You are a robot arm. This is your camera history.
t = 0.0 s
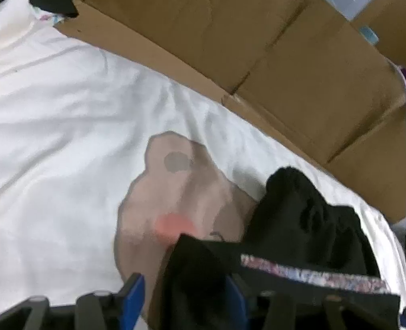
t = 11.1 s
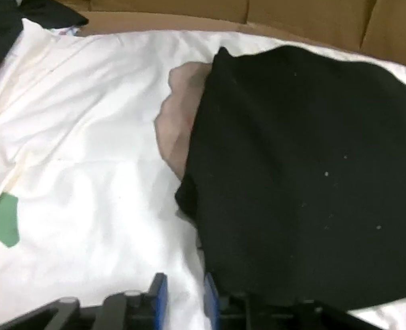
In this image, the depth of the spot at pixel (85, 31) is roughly 0.453 m.
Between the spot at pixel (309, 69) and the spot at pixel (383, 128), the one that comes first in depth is the spot at pixel (383, 128).
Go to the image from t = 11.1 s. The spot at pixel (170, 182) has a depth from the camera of 0.235 m.
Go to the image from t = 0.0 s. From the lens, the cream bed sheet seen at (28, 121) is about 0.208 m away.
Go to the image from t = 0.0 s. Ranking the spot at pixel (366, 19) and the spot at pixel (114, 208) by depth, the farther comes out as the spot at pixel (366, 19).
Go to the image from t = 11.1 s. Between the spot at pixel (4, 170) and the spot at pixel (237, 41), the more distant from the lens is the spot at pixel (237, 41).
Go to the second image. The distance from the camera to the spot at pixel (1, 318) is 0.153 m.
